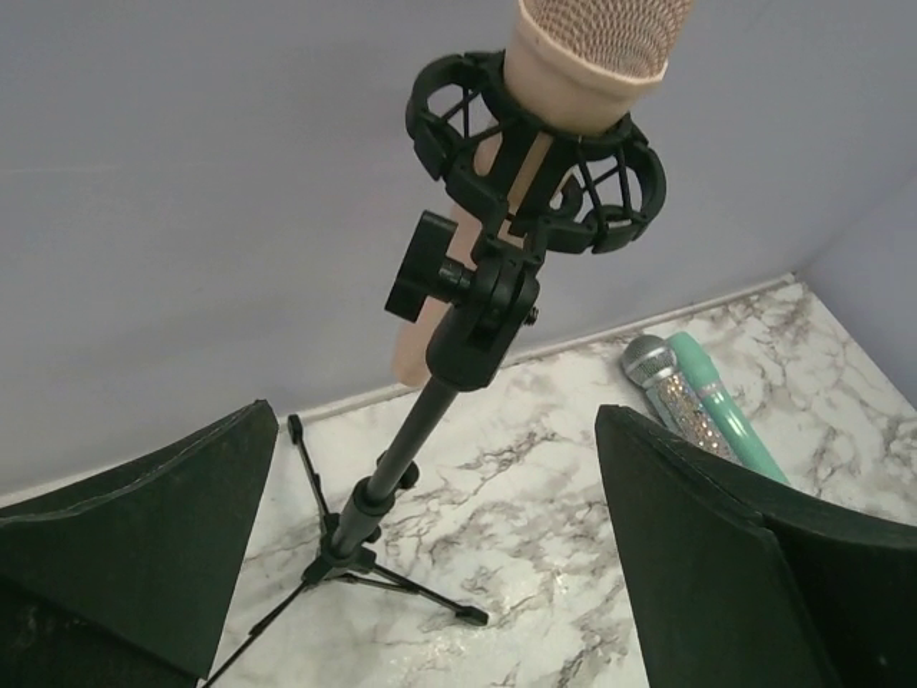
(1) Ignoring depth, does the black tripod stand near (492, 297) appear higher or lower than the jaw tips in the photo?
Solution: higher
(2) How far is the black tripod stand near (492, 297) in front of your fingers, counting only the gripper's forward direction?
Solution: 1.6 cm
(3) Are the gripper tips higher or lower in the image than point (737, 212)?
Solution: lower
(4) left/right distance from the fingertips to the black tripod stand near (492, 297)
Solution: right 1.4 cm
